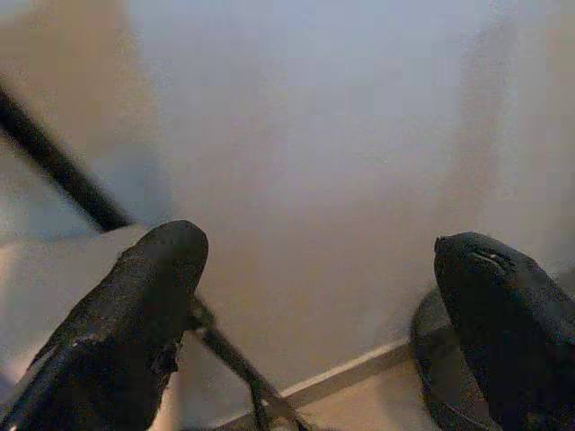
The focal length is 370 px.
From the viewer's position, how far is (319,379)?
0.785 m

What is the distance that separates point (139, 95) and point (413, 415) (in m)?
0.820

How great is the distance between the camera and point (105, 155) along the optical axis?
34.9 centimetres

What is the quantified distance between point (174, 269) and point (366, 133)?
0.393 m

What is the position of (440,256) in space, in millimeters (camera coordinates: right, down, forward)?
(40, 11, 98)

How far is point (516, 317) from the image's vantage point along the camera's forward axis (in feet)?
0.218

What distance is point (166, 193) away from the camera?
39.7cm

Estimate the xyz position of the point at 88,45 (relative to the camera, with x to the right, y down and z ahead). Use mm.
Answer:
(-161, -135, 289)

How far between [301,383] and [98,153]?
641mm

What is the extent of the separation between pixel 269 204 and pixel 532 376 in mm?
400

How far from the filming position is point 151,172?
37.7 cm

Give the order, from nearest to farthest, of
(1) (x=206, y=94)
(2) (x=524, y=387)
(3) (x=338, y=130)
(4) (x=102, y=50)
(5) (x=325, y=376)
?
(2) (x=524, y=387), (4) (x=102, y=50), (1) (x=206, y=94), (3) (x=338, y=130), (5) (x=325, y=376)

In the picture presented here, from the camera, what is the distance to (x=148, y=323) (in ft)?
0.220

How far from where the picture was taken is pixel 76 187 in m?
0.324

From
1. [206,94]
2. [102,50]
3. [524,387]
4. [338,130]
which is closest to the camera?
[524,387]

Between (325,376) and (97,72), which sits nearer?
(97,72)

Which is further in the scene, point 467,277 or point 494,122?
point 494,122

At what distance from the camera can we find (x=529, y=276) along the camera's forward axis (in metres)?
0.069

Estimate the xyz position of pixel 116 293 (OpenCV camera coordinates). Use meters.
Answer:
(-0.031, 0.014, 0.065)

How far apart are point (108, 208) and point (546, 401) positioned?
1.217 ft

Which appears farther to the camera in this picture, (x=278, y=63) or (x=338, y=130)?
(x=338, y=130)

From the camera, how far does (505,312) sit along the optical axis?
0.228 feet

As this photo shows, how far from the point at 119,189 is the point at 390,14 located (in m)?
0.322
